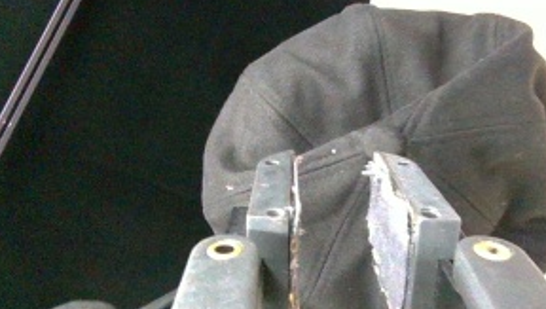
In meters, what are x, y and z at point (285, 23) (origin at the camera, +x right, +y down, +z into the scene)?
(0.040, -0.398, 1.256)

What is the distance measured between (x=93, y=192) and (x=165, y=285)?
36.3 centimetres

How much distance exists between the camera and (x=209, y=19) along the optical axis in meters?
1.158

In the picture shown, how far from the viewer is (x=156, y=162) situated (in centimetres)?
117.3

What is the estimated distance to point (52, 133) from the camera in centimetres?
104.4

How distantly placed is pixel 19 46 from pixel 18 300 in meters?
0.646

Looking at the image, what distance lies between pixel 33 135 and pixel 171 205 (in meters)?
0.395

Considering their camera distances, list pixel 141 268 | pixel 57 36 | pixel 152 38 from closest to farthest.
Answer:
pixel 57 36 < pixel 152 38 < pixel 141 268

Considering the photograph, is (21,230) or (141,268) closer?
(21,230)

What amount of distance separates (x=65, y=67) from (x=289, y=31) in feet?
2.048

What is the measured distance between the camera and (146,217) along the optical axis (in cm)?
119.5

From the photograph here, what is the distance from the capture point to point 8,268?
1.071 metres

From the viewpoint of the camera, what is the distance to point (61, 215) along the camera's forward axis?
3.601 feet

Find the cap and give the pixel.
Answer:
(448, 91)

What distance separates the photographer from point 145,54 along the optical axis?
110.1 centimetres

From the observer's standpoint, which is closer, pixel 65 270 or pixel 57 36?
pixel 57 36

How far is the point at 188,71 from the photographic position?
45.62 inches

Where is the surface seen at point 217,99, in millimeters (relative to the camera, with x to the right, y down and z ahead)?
(-159, -159, 1209)
